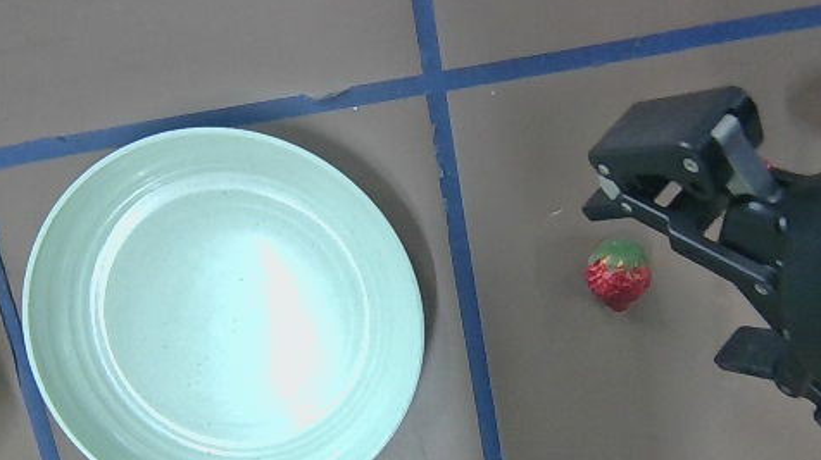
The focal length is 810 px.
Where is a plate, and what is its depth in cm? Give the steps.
Pixel: (223, 321)
Endpoints: (23, 319), (421, 319)
Size in the image = 421 - 23 = 398 px
True size ≈ 19.8 cm
Distance from the camera = focal length * true size / size in the image = 810 * 19.8 / 398 = 40.3 cm
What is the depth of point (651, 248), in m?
0.413
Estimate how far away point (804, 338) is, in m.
0.224
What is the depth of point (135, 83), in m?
0.397
